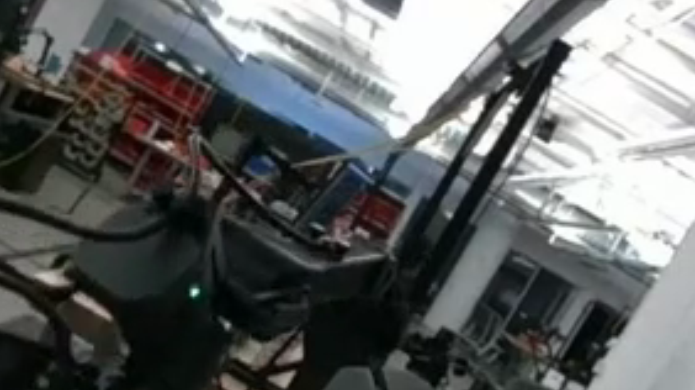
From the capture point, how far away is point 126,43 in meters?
5.624

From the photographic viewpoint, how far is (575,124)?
5.292 metres

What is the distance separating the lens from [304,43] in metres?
5.455

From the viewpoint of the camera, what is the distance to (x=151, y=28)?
560.3 cm

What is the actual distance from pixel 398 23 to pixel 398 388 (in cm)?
542.0

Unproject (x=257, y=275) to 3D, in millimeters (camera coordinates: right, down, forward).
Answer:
(-48, 43, 424)

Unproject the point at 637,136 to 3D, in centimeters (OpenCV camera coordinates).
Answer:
(177.4, -34.4, 503.1)

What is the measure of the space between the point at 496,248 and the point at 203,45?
2423 mm

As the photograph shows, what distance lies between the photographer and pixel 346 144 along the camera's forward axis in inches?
215.18

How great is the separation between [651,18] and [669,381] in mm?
1824

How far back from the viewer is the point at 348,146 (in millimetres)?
5460

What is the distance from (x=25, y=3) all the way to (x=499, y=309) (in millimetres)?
3773

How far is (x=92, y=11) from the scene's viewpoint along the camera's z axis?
561.4 cm

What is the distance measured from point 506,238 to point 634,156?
3.048 ft

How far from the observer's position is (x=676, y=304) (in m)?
4.181

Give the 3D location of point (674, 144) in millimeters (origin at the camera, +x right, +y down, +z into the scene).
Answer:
(1898, -284, 4770)

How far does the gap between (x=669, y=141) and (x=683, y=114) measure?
0.630 ft

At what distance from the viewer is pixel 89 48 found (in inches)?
221.55
